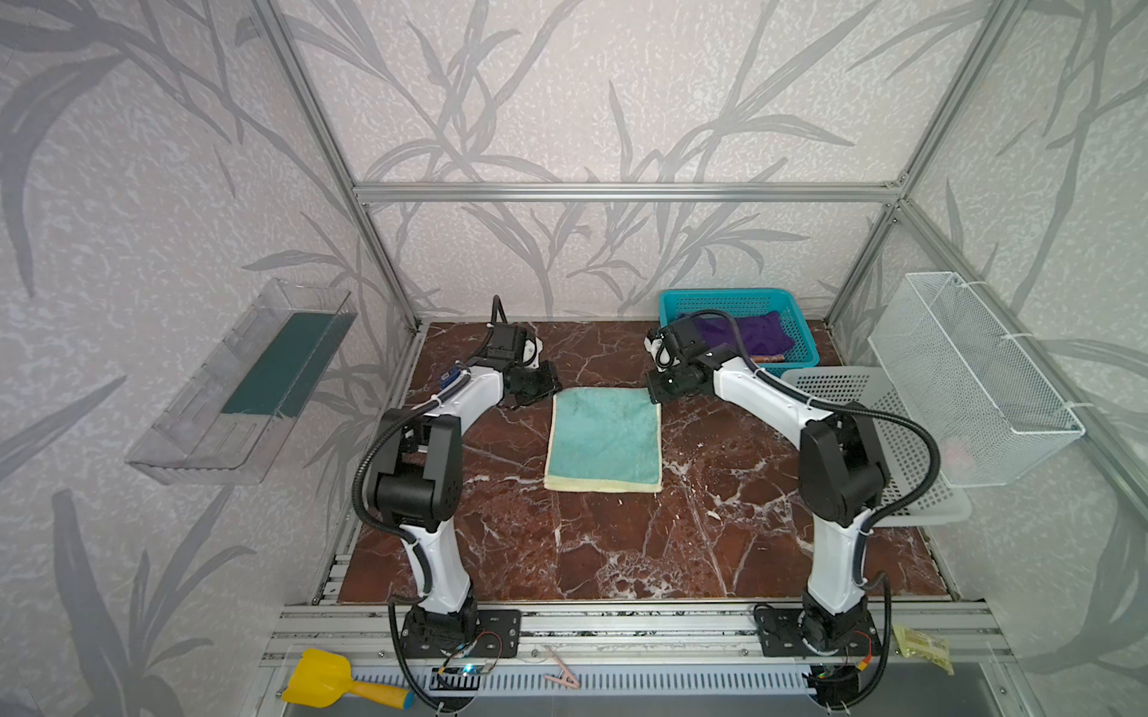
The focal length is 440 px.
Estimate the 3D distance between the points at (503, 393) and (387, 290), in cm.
64.1
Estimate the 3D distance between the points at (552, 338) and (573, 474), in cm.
41.4
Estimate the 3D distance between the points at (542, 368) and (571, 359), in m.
0.271
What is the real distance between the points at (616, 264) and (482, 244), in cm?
34.4
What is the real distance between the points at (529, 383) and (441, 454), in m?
0.349
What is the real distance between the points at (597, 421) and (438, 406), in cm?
48.2
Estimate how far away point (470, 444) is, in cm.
101.1
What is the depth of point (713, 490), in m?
0.932
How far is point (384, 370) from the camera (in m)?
1.168
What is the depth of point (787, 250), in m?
1.130
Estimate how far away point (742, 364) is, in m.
0.671
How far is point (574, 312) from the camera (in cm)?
127.7
